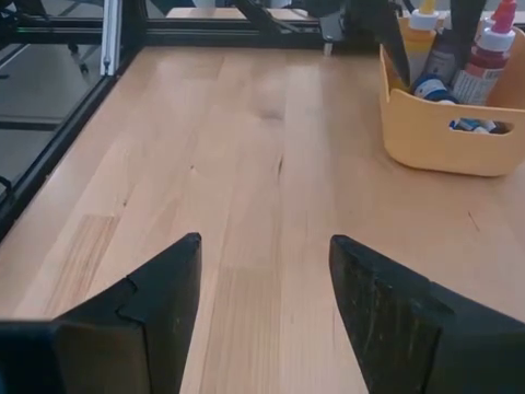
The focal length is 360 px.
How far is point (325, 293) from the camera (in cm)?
25.1
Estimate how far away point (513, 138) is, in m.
0.294
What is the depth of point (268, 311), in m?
0.242
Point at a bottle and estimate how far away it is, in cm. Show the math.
Location: (477, 78)
Edges: (474, 45), (506, 62)
Size in pixels = sqrt((506 - 474)**2 + (62 - 45)**2) = 36 px
Physical size ~ 3.6 cm
Distance = focal length * physical size / size in pixels = 360 * 3.6 / 36 = 36.0 cm
